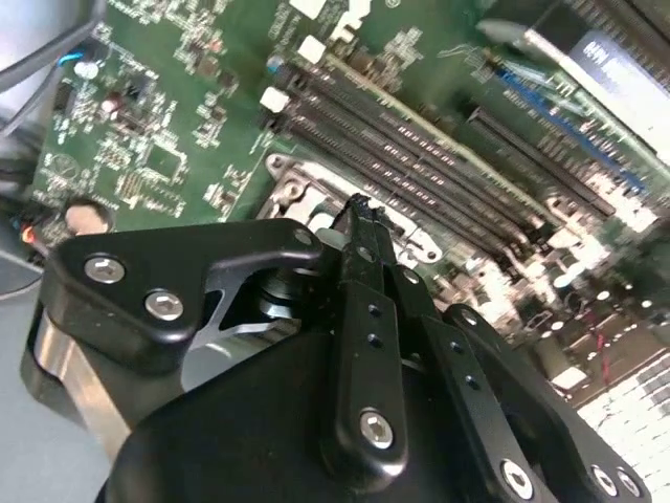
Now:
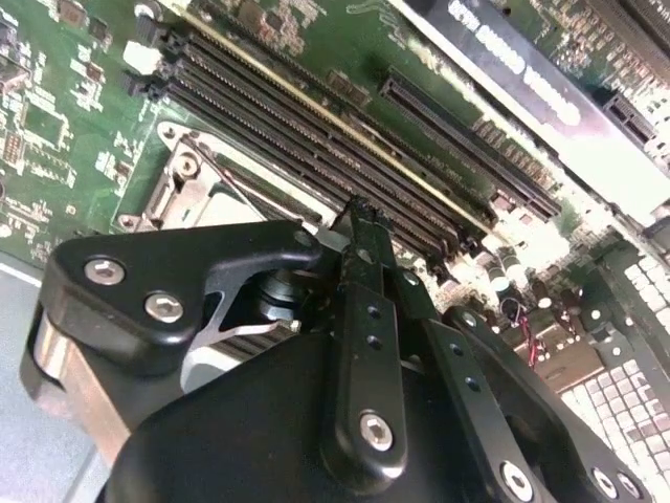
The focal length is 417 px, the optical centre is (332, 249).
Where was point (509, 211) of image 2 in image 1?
[569, 214]
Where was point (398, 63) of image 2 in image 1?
[478, 95]
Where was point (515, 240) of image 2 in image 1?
[573, 241]
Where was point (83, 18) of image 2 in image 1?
[215, 70]
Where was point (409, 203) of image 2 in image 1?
[483, 213]
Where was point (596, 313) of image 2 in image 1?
[646, 303]
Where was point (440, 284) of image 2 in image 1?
[512, 283]
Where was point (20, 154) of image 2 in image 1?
[136, 190]
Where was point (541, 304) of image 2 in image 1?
[600, 296]
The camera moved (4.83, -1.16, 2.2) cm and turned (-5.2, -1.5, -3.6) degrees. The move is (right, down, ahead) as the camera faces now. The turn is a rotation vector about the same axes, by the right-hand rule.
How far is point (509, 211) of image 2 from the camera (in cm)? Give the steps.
Match in image 1: (569, 214)
Lens distortion: small
Corrected for the turn = (569, 214) rotated by (5.2, 1.5, 3.6) degrees = (589, 190)
Disparity in x = 589 - 509 = 80 px
Pixels from centre = 589 - 332 = 257 px
Depth = (focal length * move right - pixels from centre * move ahead) / disparity = (417 * 4.83 - 257 * 2.2) / 80 = (2014.11 - 565.4) / 80 = 1448.71 / 80 = 18.1 cm
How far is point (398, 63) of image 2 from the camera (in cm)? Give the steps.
Match in image 1: (478, 95)
Lens distortion: small
Corrected for the turn = (478, 95) rotated by (5.2, 1.5, 3.6) degrees = (507, 59)
Disparity in x = 507 - 398 = 109 px
Pixels from centre = 507 - 332 = 175 px
Depth = (focal length * move right - pixels from centre * move ahead) / disparity = (417 * 4.83 - 175 * 2.2) / 109 = (2014.11 - 385) / 109 = 1629.11 / 109 = 14.9 cm
